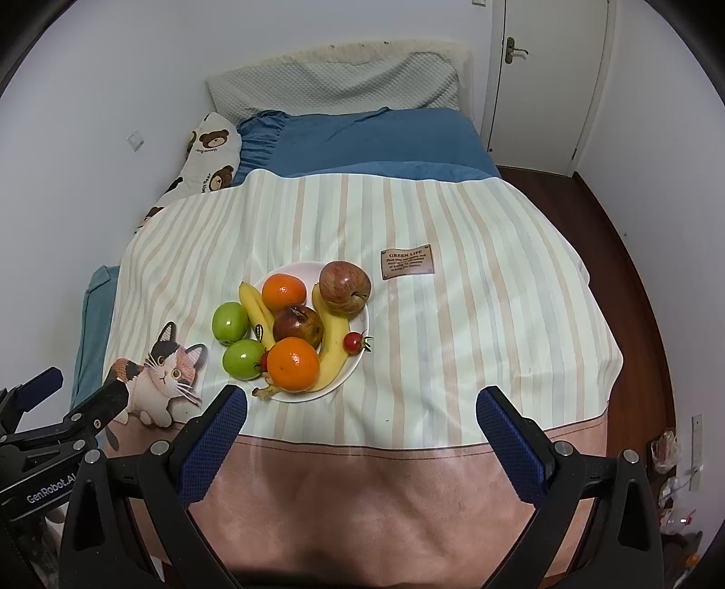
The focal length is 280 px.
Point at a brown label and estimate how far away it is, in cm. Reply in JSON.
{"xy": [396, 263], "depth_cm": 38.5}
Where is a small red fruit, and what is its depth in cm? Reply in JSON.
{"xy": [356, 342], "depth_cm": 34.2}
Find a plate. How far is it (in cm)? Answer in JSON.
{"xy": [306, 271], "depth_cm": 40.9}
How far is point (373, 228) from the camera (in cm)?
42.5
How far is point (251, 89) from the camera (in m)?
1.134
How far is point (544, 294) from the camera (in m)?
0.314
